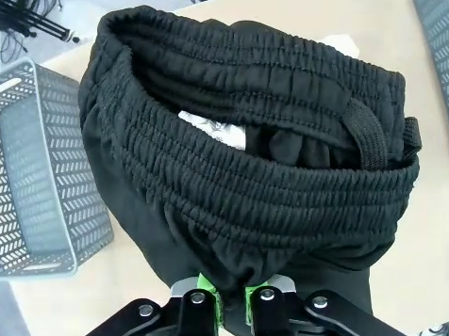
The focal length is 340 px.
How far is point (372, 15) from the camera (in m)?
0.45
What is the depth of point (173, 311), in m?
0.10
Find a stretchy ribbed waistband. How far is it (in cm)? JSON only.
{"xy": [250, 188], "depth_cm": 10.5}
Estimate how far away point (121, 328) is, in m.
0.09
